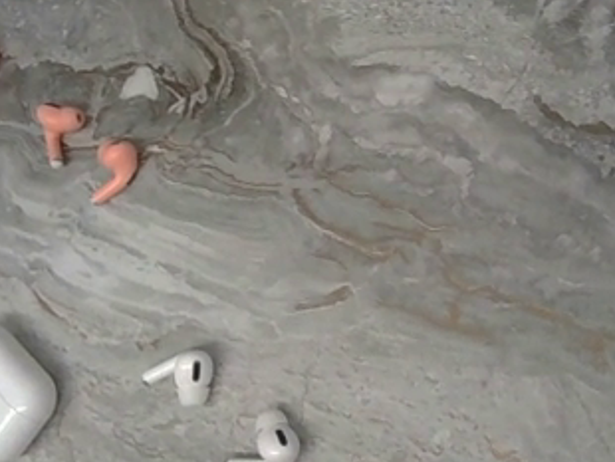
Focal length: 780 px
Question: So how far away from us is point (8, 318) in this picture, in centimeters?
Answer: approx. 37 centimeters

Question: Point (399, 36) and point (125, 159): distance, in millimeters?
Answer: approx. 134 millimeters

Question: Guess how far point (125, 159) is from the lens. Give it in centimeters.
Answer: approx. 36 centimeters

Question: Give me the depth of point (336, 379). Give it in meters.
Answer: approx. 0.29 meters

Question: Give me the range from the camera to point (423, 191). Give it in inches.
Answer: approx. 12 inches

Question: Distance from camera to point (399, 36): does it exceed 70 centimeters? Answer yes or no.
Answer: no

